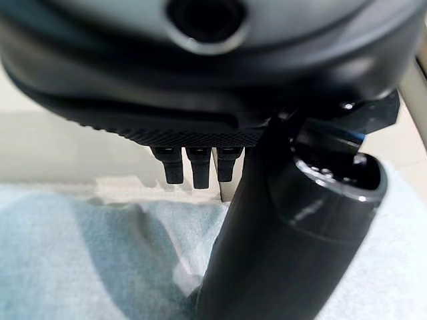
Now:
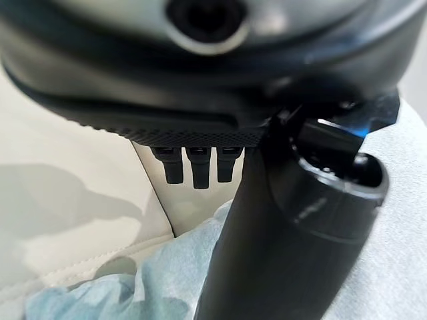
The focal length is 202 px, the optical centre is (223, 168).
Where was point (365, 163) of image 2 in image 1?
on the gripper
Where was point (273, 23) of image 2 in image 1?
moved
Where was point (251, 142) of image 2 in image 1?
on the gripper
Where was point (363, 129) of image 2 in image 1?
on the gripper
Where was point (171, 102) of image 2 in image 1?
on the gripper
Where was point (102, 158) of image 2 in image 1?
hidden
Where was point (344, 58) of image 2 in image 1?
on the gripper
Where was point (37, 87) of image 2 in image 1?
on the gripper
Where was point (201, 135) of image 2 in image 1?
on the gripper
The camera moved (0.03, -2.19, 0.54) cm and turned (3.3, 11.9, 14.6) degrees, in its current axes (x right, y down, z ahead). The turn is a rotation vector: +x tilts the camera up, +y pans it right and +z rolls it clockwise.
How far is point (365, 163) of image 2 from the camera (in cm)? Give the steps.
In image 1: it moves with the camera, so can't triangulate
Depth by eye ≈ 6.0 cm
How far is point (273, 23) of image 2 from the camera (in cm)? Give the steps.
In image 1: it moved, so can't triangulate
Depth by eye ≈ 4.2 cm
